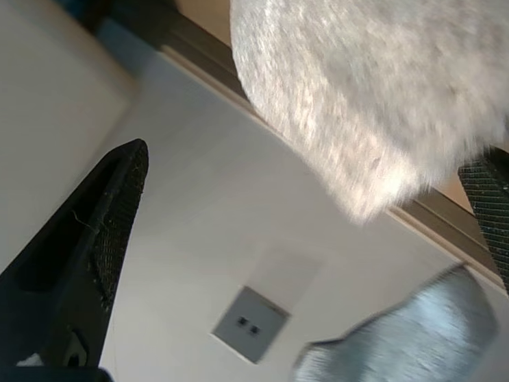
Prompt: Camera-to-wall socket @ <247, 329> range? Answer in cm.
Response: 69.6 centimeters

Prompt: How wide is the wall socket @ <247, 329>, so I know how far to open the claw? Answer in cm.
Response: 8.5 centimeters

